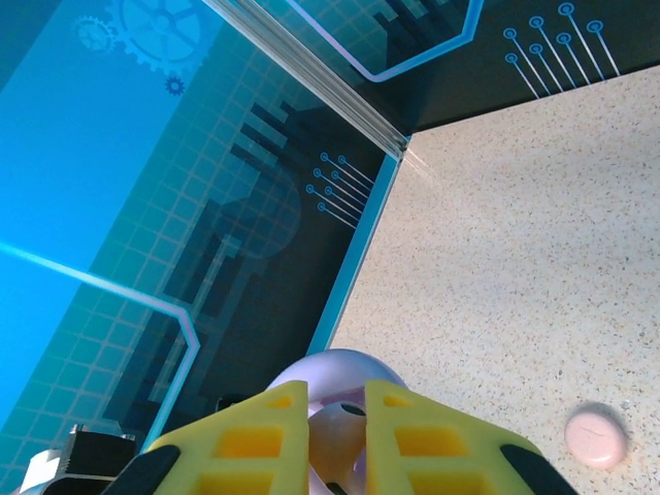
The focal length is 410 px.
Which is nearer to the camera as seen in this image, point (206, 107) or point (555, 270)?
point (555, 270)

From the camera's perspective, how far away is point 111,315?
0.608m

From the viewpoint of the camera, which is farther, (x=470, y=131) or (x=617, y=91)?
(x=470, y=131)

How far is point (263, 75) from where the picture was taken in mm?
732

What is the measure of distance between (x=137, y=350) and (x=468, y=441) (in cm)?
66.3

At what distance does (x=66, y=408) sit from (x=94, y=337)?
0.105 metres

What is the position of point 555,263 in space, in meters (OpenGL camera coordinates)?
(0.273, -0.014, -0.489)

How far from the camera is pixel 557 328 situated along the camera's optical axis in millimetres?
454

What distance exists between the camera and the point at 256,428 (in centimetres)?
7.1

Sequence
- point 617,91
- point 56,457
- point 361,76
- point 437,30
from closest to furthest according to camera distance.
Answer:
point 56,457, point 617,91, point 437,30, point 361,76

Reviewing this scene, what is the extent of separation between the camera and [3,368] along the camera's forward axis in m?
0.534

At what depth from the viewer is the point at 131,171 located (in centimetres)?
61.7

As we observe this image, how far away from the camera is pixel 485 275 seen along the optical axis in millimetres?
557

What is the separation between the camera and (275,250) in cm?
75.9

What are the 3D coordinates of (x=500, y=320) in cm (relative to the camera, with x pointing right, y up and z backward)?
(21.4, -8.7, -51.0)

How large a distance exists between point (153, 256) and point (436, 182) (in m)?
0.496

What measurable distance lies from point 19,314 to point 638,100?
85.6 cm

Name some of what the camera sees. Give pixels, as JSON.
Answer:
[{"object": "lid", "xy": [335, 363]}]
